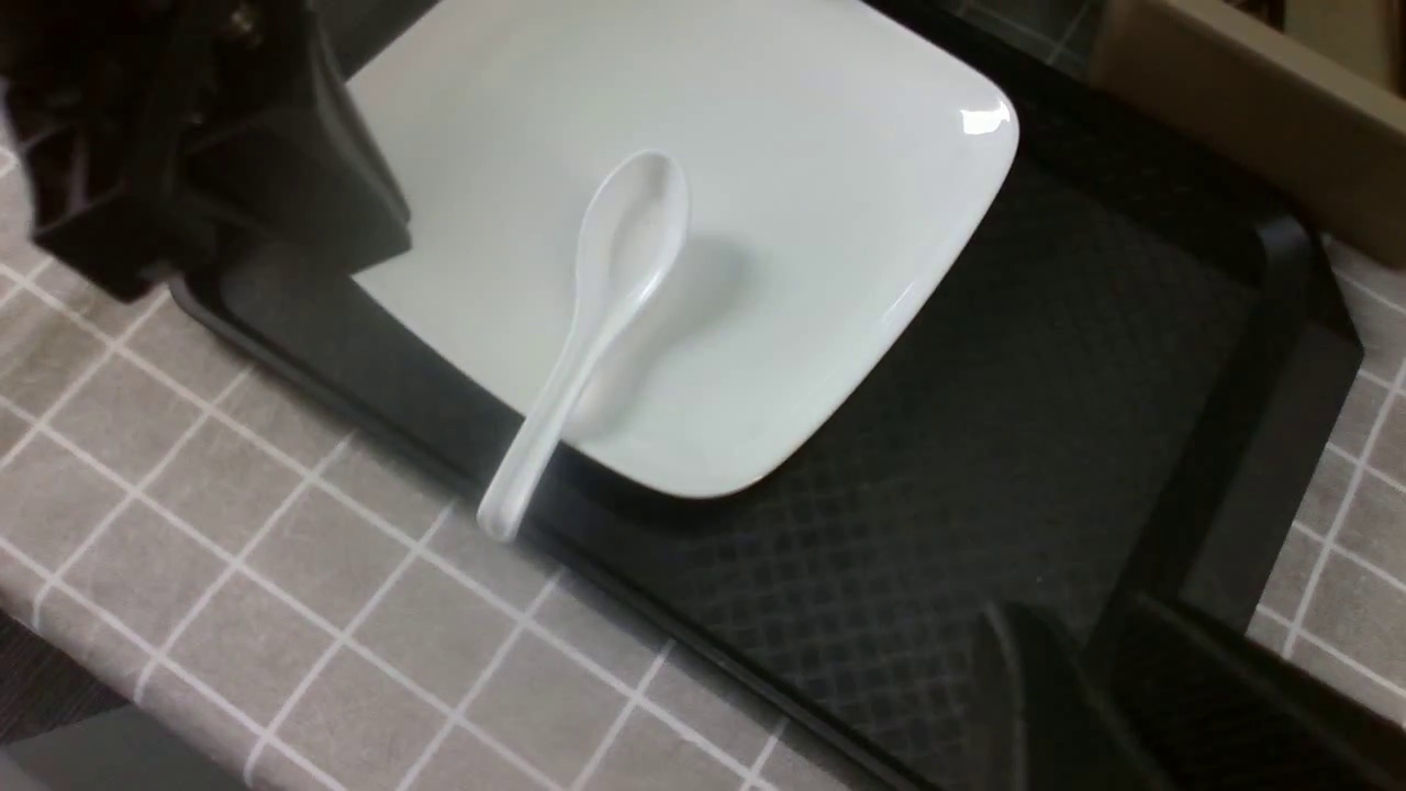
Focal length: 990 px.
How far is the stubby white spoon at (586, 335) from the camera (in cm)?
38.0
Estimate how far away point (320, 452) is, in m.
0.38
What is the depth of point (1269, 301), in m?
0.41
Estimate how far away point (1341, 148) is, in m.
0.39
